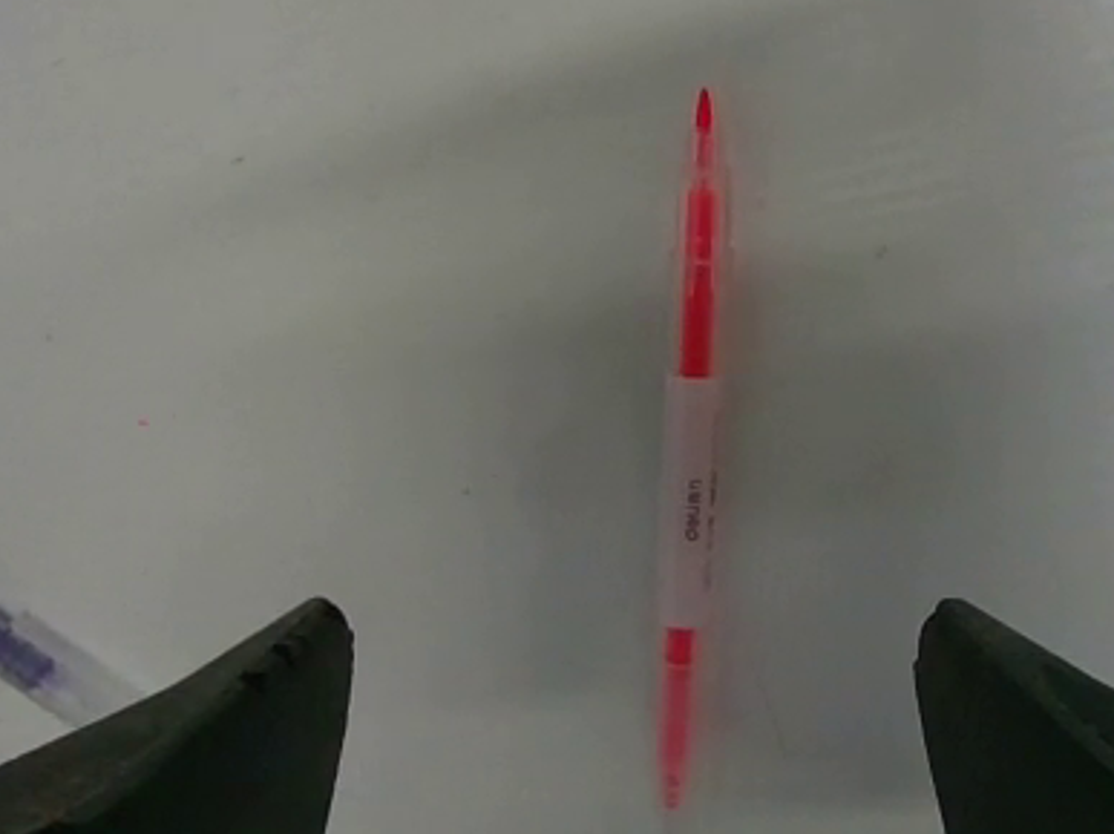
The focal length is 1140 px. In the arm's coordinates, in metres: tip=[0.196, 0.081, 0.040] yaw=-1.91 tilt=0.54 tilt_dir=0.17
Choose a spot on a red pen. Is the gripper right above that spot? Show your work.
Red pen: pixel (695, 378)
Spot straight below the gripper: (723, 467)
Error right in the image ≈ -0.004 m
Error up in the image ≈ 0.018 m
Image right, in the arm's axes = (cos(yaw), sin(yaw)) = (cos(-1.91), sin(-1.91)) = (-0.333, -0.943)
Image up, in the arm's axes = (-sin(yaw), cos(yaw)) = (0.943, -0.333)
Move = error right * image right + error up * image up = -0.004 * (-0.333, -0.943) + 0.018 * (0.943, -0.333) = (0.018, -0.002) m
Goal = tip + move = (0.196, 0.081) + (0.018, -0.002) = (0.214, 0.079) m
Distance to move = sqrt(0.018^2 + (-0.002)^2) = 0.018 m
Lined up (within 0.02 m)? 0.018 < 0.02, so yes
